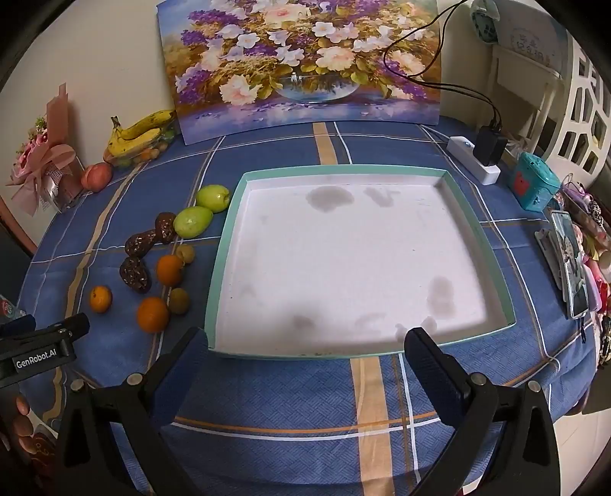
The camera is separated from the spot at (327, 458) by 13.6 cm.
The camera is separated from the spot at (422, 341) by 8.5 cm.
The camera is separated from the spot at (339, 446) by 14.2 cm.
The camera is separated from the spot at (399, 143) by 36.2 cm.
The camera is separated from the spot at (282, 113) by 40.7 cm.
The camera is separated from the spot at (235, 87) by 35.9 cm.
